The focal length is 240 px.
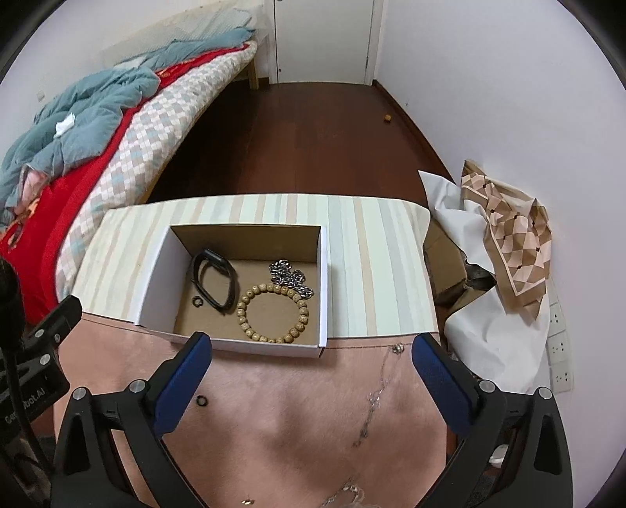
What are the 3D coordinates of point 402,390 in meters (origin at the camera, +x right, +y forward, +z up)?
(0.099, 0.224, -0.136)

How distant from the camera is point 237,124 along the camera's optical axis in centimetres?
130.3

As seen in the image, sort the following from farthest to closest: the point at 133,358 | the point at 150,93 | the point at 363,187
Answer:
the point at 363,187, the point at 150,93, the point at 133,358

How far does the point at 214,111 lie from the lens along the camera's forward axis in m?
1.44

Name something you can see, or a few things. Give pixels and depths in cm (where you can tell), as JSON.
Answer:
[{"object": "tabletop", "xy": [313, 438], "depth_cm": 20.0}, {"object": "thin necklace", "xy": [376, 395]}, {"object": "black watch band", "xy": [213, 283]}, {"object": "white cardboard box", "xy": [156, 281], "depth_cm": 21.7}]

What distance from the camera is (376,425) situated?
0.676 feet

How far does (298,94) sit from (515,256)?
72.02 inches

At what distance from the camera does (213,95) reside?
2.528ft

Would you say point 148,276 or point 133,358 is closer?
point 148,276

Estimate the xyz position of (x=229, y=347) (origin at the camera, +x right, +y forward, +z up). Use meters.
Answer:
(-0.080, 0.218, -0.081)

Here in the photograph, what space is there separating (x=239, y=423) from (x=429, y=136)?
1467 mm

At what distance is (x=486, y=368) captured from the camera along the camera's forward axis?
46.3 cm

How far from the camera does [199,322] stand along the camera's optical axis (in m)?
0.26

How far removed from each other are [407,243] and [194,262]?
0.28 m

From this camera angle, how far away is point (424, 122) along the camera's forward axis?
1117 mm

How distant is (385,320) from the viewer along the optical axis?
26.5cm

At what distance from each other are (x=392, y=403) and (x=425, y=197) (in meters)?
1.01

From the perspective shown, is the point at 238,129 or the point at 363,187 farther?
the point at 238,129
